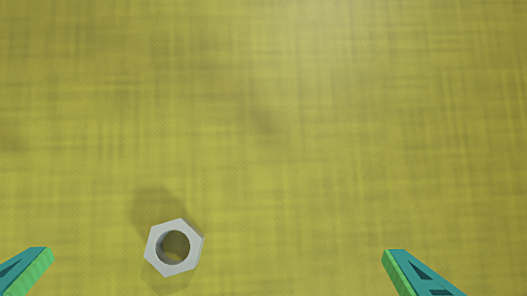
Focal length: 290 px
Pointing the fingers straight at pixel (524, 91) calls for a shift of 13.4 centimetres right and 3.6 centimetres up.
The planar move that aligns the end effector with pixel (350, 133) is 5.3 centimetres right and 2.1 centimetres up.
The arm's lateral step to align the jaws with the nut is 2.5 centimetres left.
Seen from the camera, the nut lies at a depth of 11.0 centimetres.
To be level with pixel (350, 133), the gripper must still advance 5.2 centimetres.
Looking down the gripper's axis, the fingertips are behind pixel (524, 91) by 6.7 centimetres.
